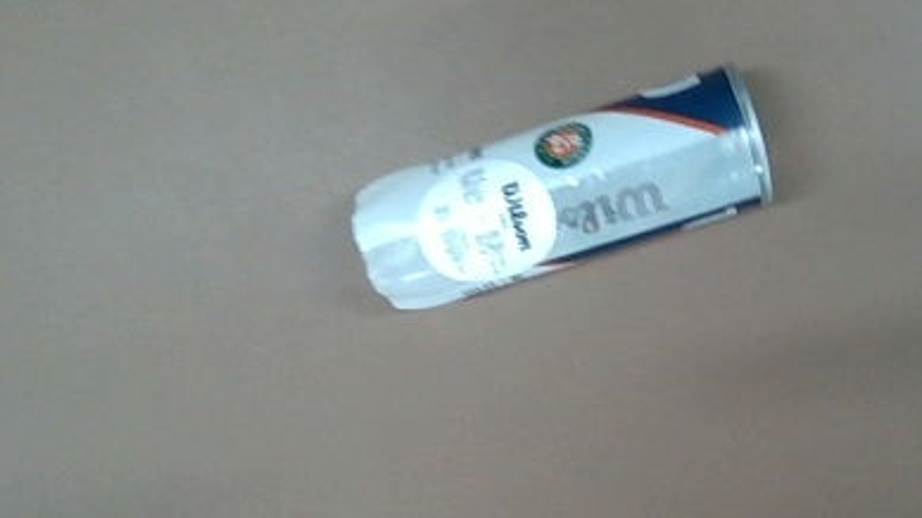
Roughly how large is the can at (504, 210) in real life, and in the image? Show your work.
Actual size ≈ 20.7 cm
Opposite edges: (364, 256), (758, 130)
Apparent size = √((758 - 364)² + (256 - 130)²) = 414 px
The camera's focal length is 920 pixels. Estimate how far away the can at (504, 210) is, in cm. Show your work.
Distance = focal length × actual size / apparent size = 920 × 20.7 / 414 = 46.0 cm
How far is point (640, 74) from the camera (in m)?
0.51
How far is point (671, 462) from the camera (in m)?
0.56
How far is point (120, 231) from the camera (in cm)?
54.5
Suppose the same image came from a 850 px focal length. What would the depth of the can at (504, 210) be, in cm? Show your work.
Distance = focal length × actual size / apparent size = 850 × 20.7 / 414 = 42.5 cm
